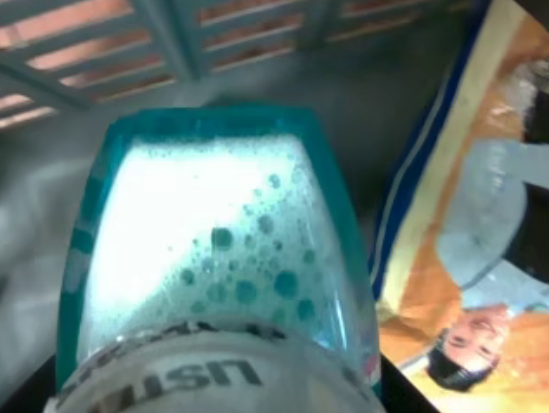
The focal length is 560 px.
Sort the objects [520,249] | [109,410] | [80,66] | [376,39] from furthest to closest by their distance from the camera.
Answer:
[376,39] → [520,249] → [80,66] → [109,410]

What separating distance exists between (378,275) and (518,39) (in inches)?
3.11

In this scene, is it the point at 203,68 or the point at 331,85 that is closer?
the point at 203,68

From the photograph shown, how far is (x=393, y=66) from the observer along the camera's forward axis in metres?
0.185

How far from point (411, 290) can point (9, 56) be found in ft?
0.407

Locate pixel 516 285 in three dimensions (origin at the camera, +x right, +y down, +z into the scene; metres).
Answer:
(0.062, 0.020, 0.155)

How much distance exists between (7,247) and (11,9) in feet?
0.410

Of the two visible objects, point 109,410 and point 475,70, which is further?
point 475,70

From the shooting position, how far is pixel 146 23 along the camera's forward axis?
105 mm

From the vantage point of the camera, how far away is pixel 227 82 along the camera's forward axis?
0.180 metres

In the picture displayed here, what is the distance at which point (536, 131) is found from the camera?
150 millimetres

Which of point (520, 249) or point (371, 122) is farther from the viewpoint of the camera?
point (371, 122)

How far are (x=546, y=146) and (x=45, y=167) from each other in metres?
0.148

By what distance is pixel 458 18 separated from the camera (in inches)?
7.15

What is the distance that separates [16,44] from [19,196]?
0.099m

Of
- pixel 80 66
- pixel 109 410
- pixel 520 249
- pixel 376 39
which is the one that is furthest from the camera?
pixel 376 39

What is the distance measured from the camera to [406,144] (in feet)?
0.603

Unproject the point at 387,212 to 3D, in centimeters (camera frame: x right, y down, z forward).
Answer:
(3.5, 0.2, 18.3)

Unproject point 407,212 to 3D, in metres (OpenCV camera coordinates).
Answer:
(0.038, 0.001, 0.172)

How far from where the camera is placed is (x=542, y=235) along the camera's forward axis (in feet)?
0.498

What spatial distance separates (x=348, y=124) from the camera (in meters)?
0.188

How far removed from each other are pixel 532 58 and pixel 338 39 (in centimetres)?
5.4

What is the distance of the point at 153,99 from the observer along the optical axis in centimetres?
17.7
